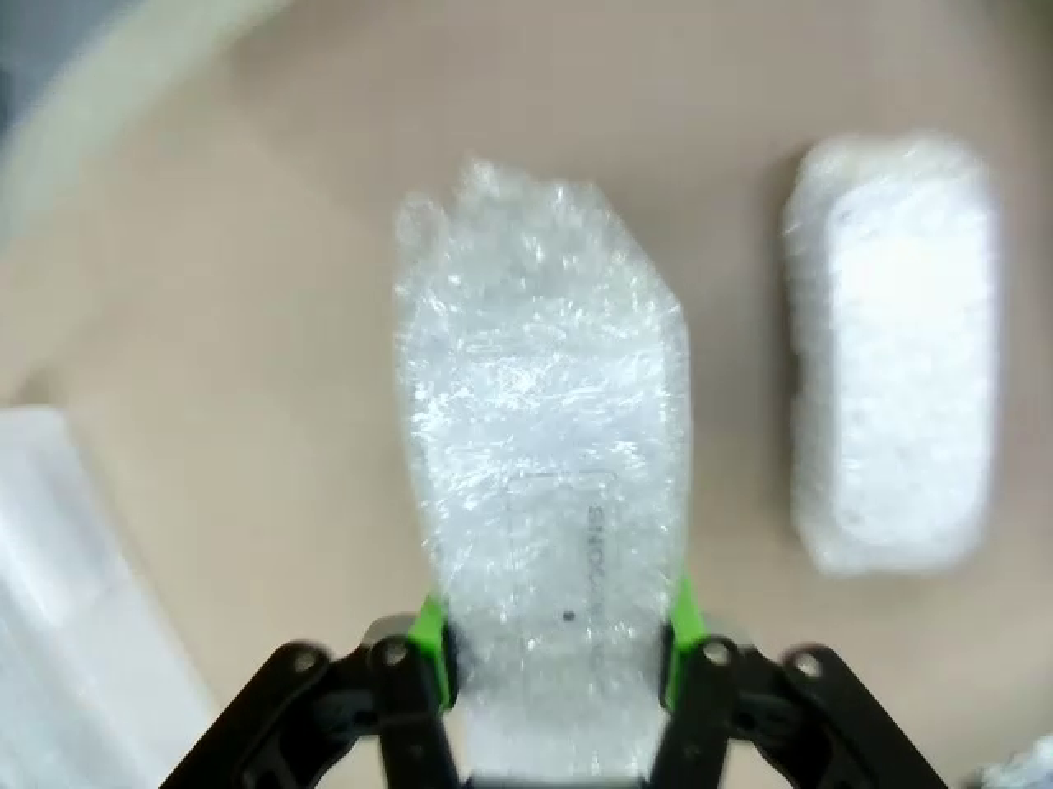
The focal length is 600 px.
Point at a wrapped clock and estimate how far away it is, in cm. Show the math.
Pixel: (543, 446)
Edge pixels: (411, 475), (687, 466)
Size in pixels = sqrt((687 - 411)^2 + (475 - 466)^2) = 276 px
True size: about 5.2 cm
Depth = focal length * true size / size in pixels = 600 * 5.2 / 276 = 11.3 cm
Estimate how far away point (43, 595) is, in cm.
32.3
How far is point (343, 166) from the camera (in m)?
0.259
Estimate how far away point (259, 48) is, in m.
0.250
